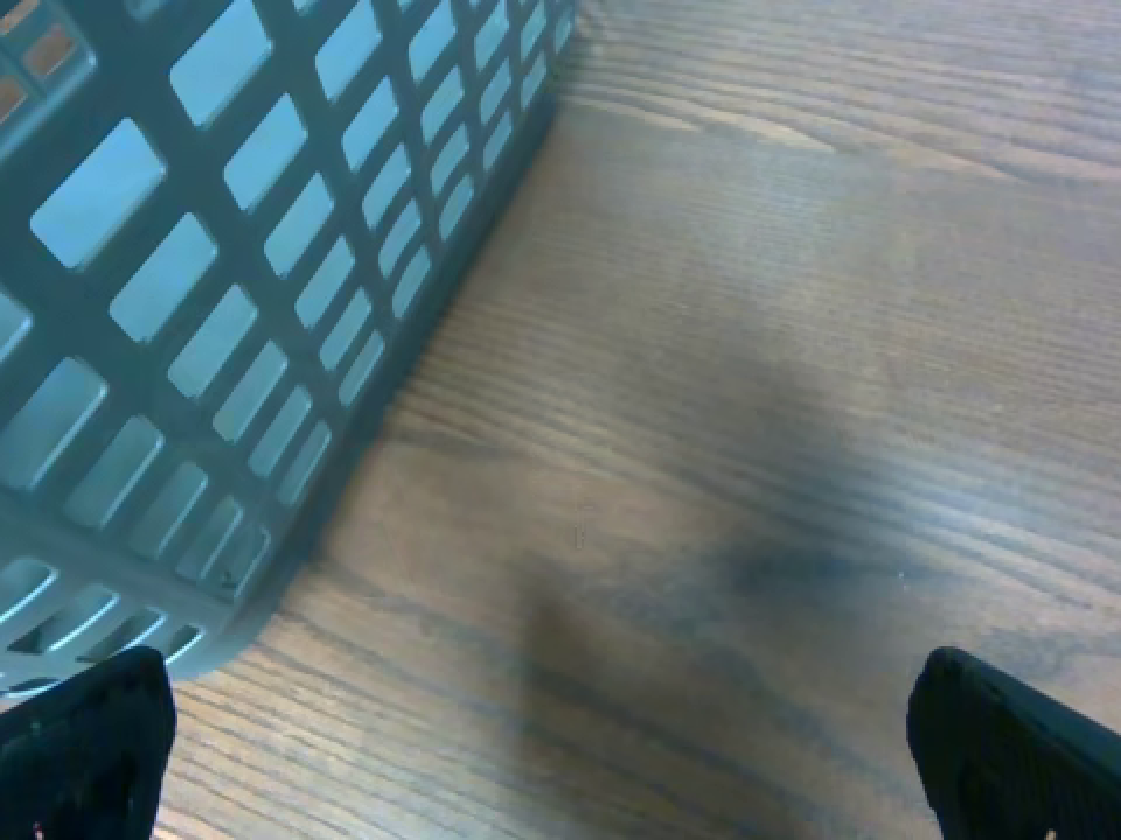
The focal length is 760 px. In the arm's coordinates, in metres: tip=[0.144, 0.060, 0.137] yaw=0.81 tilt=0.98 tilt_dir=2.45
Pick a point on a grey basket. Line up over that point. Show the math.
Grey basket: at (145, 206)
Going straight down, the gripper lands at: (588, 783)
Error right in the image: about -0.069 m
Error up in the image: about 0.082 m
Image right, in the arm's axes = (cos(yaw), sin(yaw)) = (cos(0.81), sin(0.81)) = (0.689, 0.724)
Image up, in the arm's axes = (-sin(yaw), cos(yaw)) = (-0.724, 0.689)
Move = error right * image right + error up * image up = -0.069 * (0.689, 0.724) + 0.082 * (-0.724, 0.689) = (-0.107, 0.007) m
Target = tip + move = (0.144, 0.060) + (-0.107, 0.007) = (0.037, 0.067) m
Length of the move = sqrt((-0.107)^2 + 0.007^2) = 0.107 m
Lined up already (within 0.02 m)? 0.107 >= 0.02, so no
